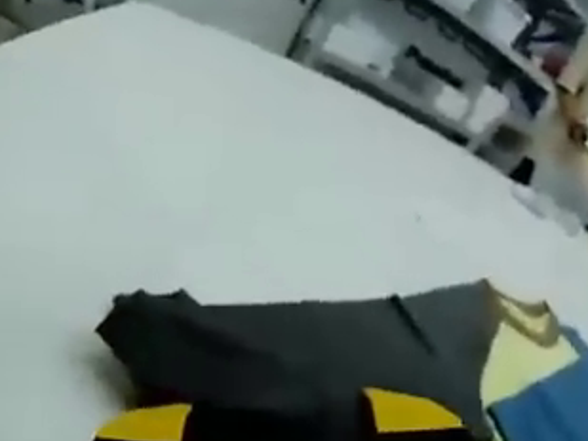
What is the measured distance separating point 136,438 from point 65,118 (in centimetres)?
26.3

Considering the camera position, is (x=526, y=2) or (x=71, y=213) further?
(x=526, y=2)

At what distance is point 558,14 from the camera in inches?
81.84

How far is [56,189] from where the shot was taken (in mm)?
204

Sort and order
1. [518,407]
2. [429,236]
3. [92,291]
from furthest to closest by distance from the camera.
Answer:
[429,236], [518,407], [92,291]

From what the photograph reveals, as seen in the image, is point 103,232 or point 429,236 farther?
point 429,236

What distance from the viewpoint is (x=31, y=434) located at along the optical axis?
0.10 m

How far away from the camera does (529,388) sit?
0.827ft

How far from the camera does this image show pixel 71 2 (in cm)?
164.4

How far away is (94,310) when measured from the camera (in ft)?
0.52

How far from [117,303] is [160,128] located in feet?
0.67

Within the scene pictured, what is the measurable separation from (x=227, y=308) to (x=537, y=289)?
434 millimetres

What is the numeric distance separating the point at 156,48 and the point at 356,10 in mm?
2186

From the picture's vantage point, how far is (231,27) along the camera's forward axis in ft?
7.42

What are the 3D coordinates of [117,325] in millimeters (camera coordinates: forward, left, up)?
(141, 67, -41)

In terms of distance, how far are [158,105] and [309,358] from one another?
0.908ft

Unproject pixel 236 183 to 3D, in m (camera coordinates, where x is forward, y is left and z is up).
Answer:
(0.305, 0.043, 0.028)

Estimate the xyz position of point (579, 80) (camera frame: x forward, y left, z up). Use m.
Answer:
(1.264, -1.161, 0.554)

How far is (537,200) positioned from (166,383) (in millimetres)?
1044

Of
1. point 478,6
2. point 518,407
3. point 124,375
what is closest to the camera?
point 124,375

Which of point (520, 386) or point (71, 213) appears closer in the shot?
point (71, 213)

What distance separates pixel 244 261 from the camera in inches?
9.30

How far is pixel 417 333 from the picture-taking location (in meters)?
0.25
